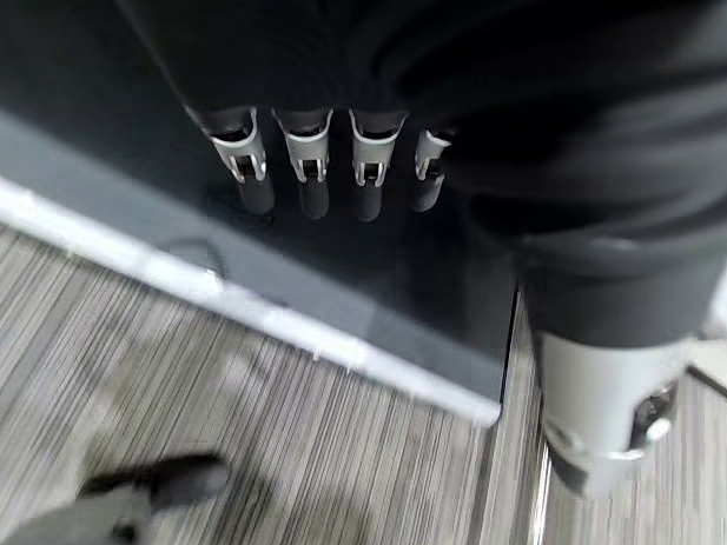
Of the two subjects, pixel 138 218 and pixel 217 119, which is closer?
pixel 217 119

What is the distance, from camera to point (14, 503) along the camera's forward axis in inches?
17.23

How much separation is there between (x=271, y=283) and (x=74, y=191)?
0.247 metres

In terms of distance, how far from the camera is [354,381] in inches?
26.61

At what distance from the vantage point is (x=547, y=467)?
0.584 metres

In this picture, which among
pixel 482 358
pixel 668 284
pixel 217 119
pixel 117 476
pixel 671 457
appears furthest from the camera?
pixel 671 457

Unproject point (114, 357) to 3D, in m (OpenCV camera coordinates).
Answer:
(-0.361, 0.124, 0.533)

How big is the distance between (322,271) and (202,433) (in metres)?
0.307

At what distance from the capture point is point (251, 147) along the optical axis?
0.129 m

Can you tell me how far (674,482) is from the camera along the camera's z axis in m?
0.953

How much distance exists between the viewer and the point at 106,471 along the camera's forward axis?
1.599ft

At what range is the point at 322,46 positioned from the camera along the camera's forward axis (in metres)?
0.065

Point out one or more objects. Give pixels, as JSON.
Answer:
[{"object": "bottom shelf", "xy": [334, 332]}]

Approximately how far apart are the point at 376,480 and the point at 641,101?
710 millimetres

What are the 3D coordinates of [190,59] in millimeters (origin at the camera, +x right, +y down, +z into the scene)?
(-33, -40, 73)

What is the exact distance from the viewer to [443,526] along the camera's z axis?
661 millimetres

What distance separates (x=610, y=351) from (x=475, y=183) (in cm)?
4.0

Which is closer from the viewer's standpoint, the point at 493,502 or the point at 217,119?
the point at 217,119
